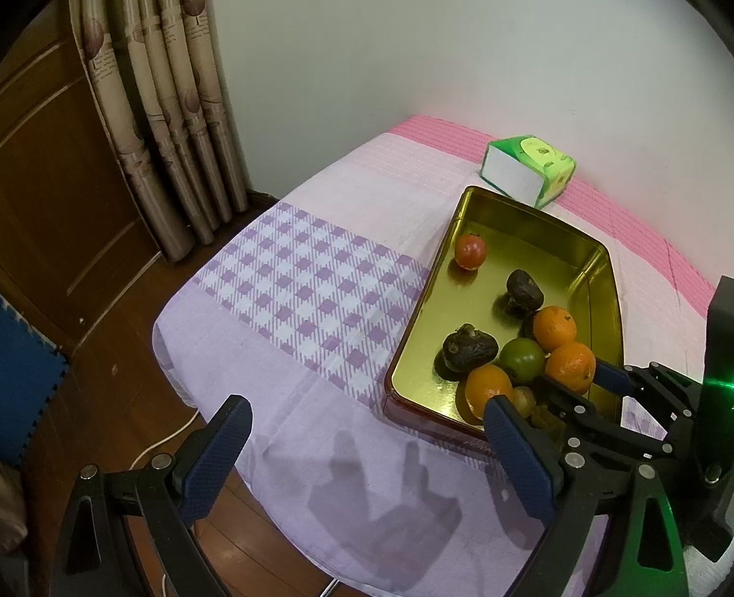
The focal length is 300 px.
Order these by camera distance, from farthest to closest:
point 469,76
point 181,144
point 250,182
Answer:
point 250,182 > point 181,144 > point 469,76

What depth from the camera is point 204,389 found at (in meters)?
0.20

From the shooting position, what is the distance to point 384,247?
288 millimetres

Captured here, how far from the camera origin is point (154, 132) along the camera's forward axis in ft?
1.94

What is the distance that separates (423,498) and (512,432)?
12.1 cm

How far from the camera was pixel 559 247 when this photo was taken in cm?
27.7

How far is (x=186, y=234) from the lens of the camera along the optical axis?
0.92m

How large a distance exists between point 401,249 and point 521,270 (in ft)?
0.38

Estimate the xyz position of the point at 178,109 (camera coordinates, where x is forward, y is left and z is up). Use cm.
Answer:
(62.3, 56.0, 57.8)

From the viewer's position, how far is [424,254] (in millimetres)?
283

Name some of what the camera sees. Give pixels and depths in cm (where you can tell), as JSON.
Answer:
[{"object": "blue foam mat", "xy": [12, 368]}, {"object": "green tissue box", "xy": [529, 172], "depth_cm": 30.9}, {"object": "white cable", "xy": [162, 441]}]

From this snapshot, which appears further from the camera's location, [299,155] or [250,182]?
[250,182]

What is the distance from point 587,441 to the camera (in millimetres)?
107

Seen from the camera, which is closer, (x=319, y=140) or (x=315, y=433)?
(x=315, y=433)

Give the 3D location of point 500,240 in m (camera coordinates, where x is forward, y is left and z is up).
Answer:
(0.299, -0.146, 0.065)

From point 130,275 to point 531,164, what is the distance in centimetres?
128.0

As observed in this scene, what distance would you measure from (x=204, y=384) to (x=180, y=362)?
1.38 inches

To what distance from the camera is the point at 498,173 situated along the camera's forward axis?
34.9 centimetres
